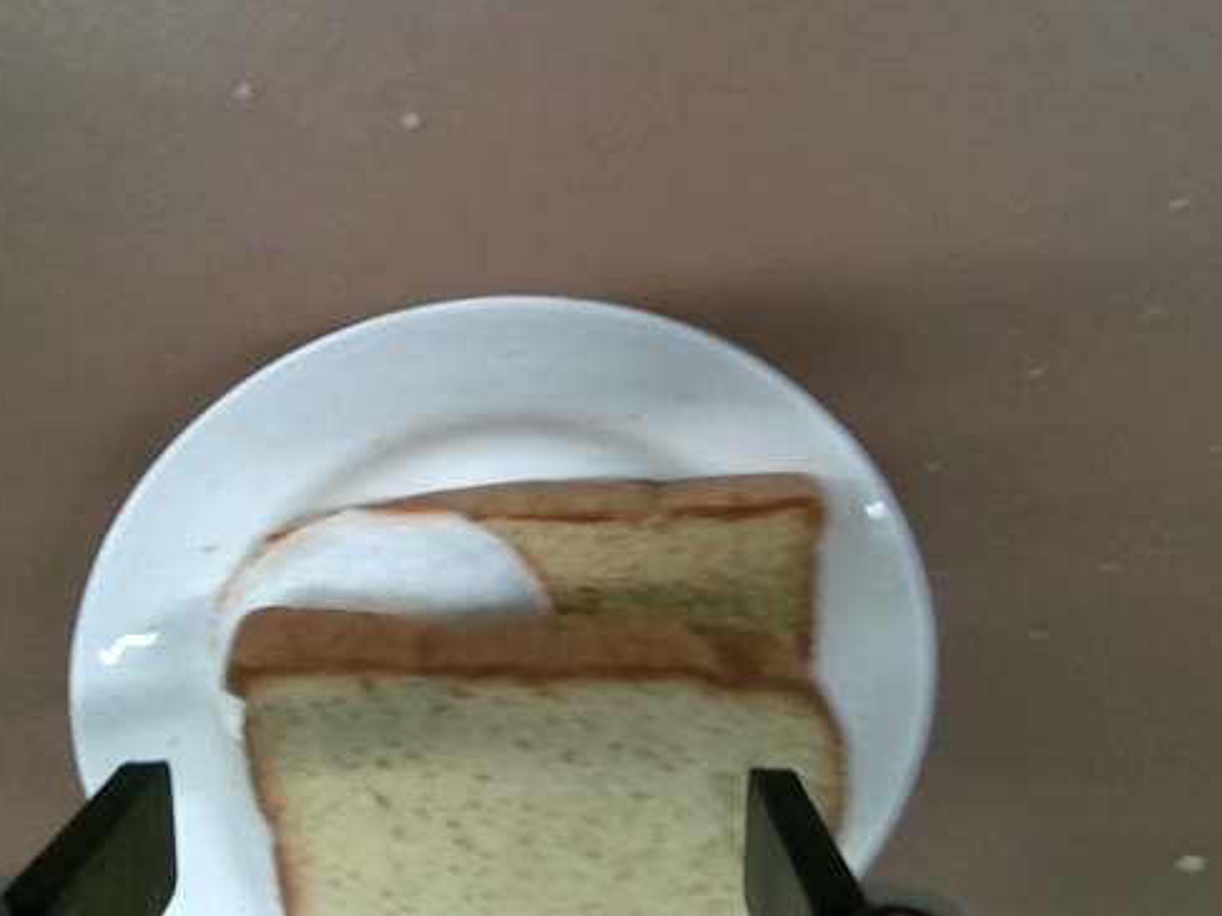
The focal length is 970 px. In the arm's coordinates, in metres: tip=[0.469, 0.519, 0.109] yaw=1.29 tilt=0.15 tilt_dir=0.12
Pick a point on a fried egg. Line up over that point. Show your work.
Fried egg: pixel (392, 565)
Spot straight below the gripper: (466, 610)
Error right in the image ≈ -0.019 m
Error up in the image ≈ 0.007 m
Image right, in the arm's axes = (cos(yaw), sin(yaw)) = (cos(1.29), sin(1.29)) = (0.277, 0.961)
Image up, in the arm's axes = (-sin(yaw), cos(yaw)) = (-0.961, 0.277)
Move = error right × image right + error up × image up = -0.019 × (0.277, 0.961) + 0.007 × (-0.961, 0.277) = (-0.012, -0.016) m
Goal = tip + move = (0.469, 0.519) + (-0.012, -0.016) = (0.457, 0.503) m
Length of the move = √((-0.012)² + (-0.016)²) = 0.02000 m
Lined up already (within 0.02 m)? 0.02000 ≥ 0.02, so no
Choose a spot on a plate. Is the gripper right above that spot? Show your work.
Plate: pixel (478, 372)
Spot straight below the gripper: (466, 610)
Error right in the image ≈ 0.004 m
Error up in the image ≈ 0.054 m
Image right, in the arm's axes = (cos(yaw), sin(yaw)) = (cos(1.29), sin(1.29)) = (0.277, 0.961)
Image up, in the arm's axes = (-sin(yaw), cos(yaw)) = (-0.961, 0.277)
Move = error right × image right + error up × image up = 0.004 × (0.277, 0.961) + 0.054 × (-0.961, 0.277) = (-0.051, 0.019) m
Goal = tip + move = (0.469, 0.519) + (-0.051, 0.019) = (0.418, 0.538) m
Length of the move = √((-0.051)² + 0.019²) = 0.054 m
Lined up (within 0.02 m)? 0.054 ≥ 0.02, so no
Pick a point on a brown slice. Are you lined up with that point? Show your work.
Brown slice: pixel (691, 560)
Spot straight below the gripper: (466, 610)
Error right in the image ≈ 0.056 m
Error up in the image ≈ 0.008 m
Image right, in the arm's axes = (cos(yaw), sin(yaw)) = (cos(1.29), sin(1.29)) = (0.277, 0.961)
Image up, in the arm's axes = (-sin(yaw), cos(yaw)) = (-0.961, 0.277)
Move = error right × image right + error up × image up = 0.056 × (0.277, 0.961) + 0.008 × (-0.961, 0.277) = (0.008, 0.056) m
Goal = tip + move = (0.469, 0.519) + (0.008, 0.056) = (0.477, 0.575) m
Length of the move = √(0.008² + 0.056²) = 0.057 m
Lined up (within 0.02 m)? 0.057 ≥ 0.02, so no
